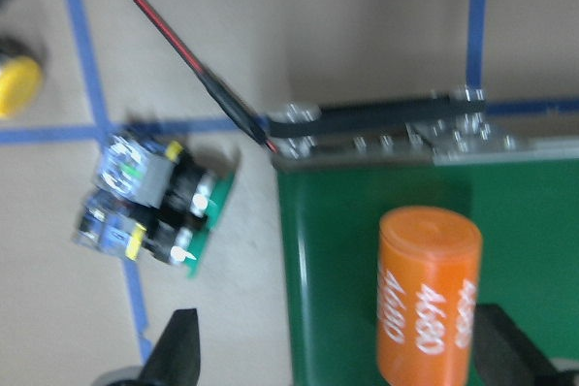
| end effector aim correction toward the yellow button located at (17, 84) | left by 18.4 cm, then up by 8.8 cm |
